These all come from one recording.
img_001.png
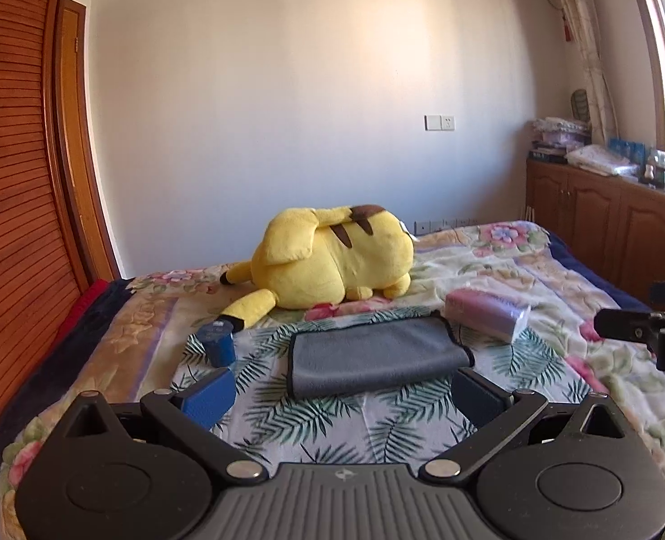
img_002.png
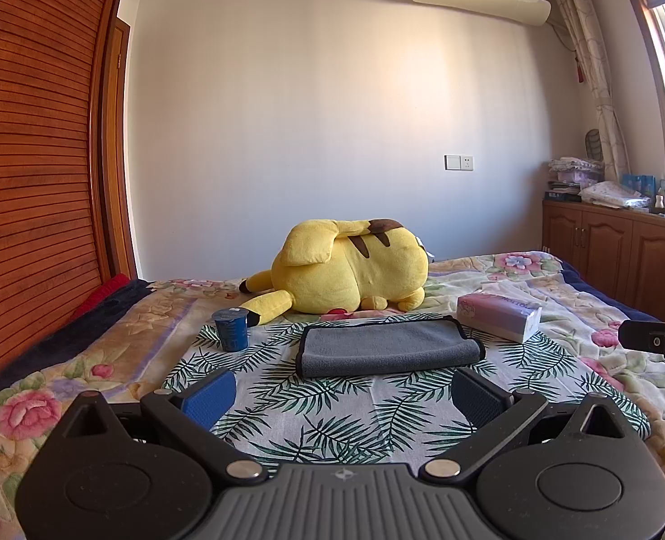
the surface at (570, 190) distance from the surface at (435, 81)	96.9 centimetres.
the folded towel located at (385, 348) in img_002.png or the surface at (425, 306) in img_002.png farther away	The surface at (425, 306) in img_002.png.
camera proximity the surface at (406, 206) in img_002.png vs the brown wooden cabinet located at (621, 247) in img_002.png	The brown wooden cabinet located at (621, 247) in img_002.png.
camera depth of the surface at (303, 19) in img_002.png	149.9 centimetres.
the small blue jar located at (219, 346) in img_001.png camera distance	53.1 centimetres.
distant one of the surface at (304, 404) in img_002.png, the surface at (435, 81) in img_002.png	The surface at (435, 81) in img_002.png.
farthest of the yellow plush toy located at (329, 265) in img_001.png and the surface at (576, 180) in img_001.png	The surface at (576, 180) in img_001.png.
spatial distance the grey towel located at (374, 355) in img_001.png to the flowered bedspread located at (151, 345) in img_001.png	46.1 centimetres.
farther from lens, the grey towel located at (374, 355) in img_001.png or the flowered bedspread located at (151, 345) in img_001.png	The flowered bedspread.
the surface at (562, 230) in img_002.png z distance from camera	156.5 centimetres.
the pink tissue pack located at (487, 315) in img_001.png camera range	55.0 centimetres.
